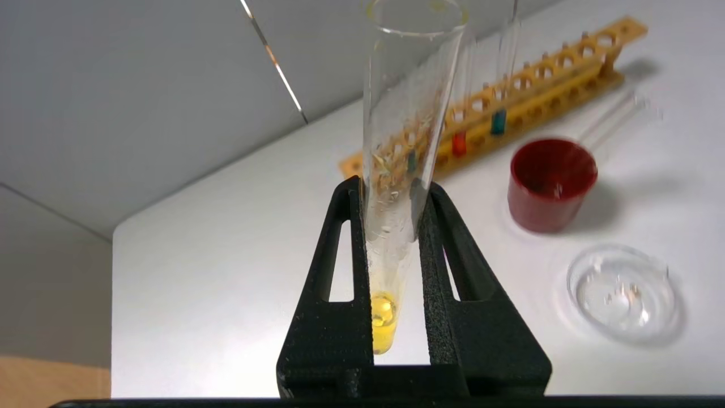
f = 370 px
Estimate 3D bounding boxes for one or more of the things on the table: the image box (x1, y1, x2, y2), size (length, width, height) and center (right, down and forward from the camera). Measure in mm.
1. red cup: [508, 138, 598, 233]; [81, 81, 85]; [210, -16, 419] mm

